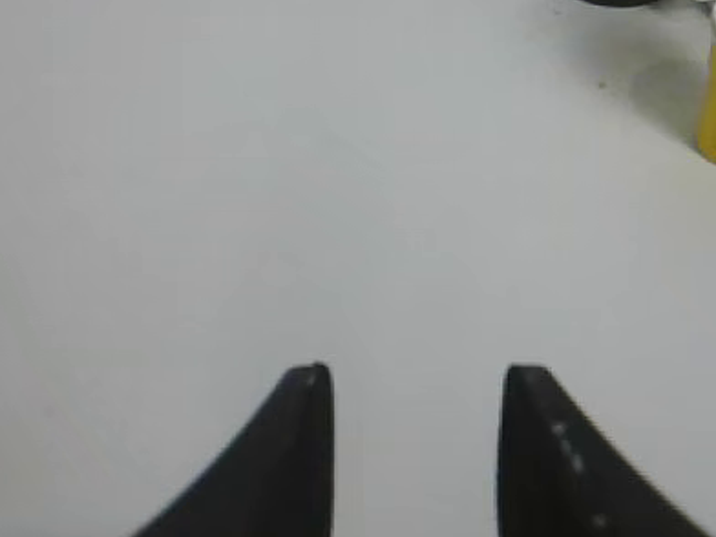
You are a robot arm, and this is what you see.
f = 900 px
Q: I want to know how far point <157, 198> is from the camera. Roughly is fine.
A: 0.47 m
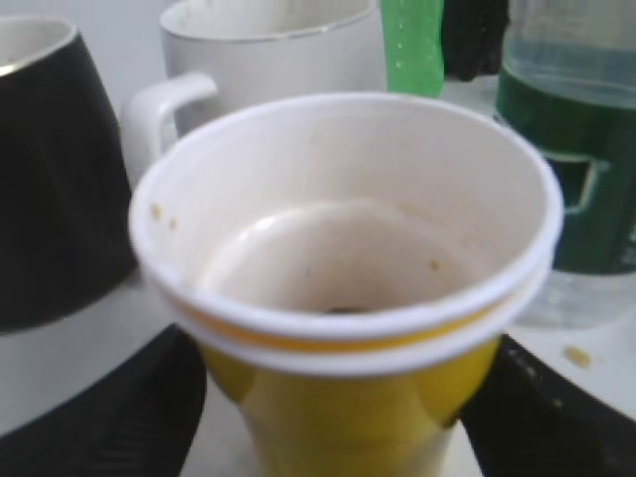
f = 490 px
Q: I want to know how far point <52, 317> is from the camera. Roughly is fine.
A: 0.17 m
